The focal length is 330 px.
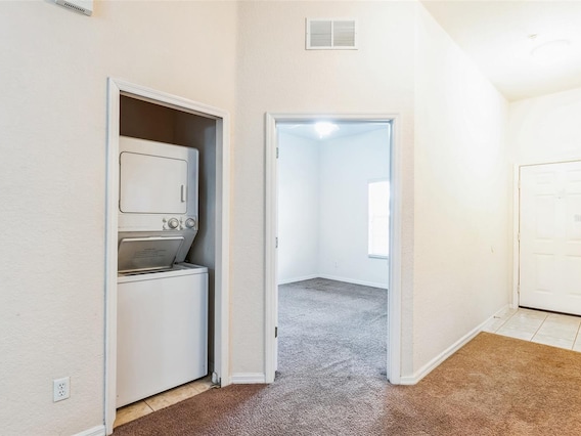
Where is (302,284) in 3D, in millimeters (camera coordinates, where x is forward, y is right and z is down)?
(6456, 224, 1285)

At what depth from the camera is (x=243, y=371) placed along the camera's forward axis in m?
2.52

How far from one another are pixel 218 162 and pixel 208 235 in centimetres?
62

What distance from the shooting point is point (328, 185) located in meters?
7.09

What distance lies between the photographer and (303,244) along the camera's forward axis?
6.87m

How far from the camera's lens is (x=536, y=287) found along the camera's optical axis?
4715mm

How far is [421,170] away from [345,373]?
1.76 meters

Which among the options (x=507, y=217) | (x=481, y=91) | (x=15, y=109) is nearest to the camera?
(x=15, y=109)

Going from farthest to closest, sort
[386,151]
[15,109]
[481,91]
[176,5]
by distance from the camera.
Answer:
[386,151] → [481,91] → [176,5] → [15,109]

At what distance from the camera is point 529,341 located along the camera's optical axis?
11.7ft

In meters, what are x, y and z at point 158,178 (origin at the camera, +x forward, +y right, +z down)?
(2.33, -0.94, -0.28)

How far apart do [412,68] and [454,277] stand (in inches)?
77.2

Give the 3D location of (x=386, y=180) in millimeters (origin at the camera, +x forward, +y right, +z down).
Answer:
(6245, 1786, -699)

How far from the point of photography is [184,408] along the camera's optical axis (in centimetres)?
217

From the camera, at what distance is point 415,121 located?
2.59 m

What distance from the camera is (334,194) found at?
22.9 ft

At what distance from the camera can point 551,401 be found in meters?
2.36

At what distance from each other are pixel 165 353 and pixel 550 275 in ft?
16.3

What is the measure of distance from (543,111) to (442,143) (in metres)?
2.73

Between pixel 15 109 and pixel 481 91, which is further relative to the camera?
pixel 481 91

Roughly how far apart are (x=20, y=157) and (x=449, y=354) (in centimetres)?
356

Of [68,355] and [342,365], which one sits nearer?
[68,355]

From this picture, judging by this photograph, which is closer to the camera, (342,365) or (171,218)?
(171,218)
